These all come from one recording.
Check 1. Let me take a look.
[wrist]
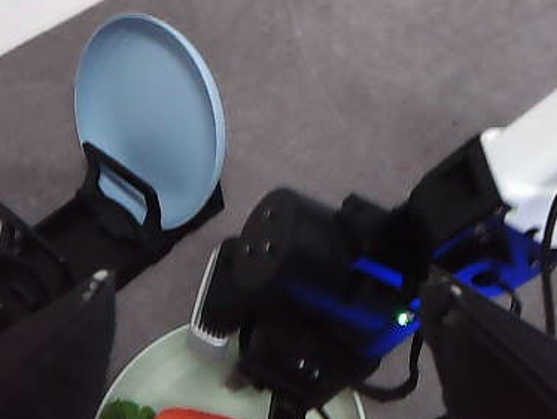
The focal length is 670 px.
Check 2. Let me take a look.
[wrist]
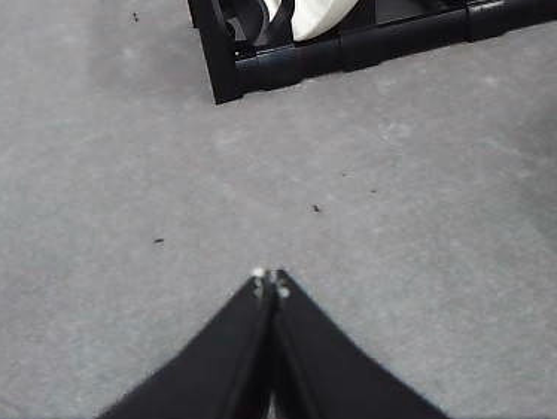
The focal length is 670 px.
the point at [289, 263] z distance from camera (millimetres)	288
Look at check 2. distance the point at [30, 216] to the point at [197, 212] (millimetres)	85
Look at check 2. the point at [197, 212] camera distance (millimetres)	320
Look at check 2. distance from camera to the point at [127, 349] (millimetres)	266
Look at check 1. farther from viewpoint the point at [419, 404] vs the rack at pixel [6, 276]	rack at pixel [6, 276]
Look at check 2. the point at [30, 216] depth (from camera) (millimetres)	333
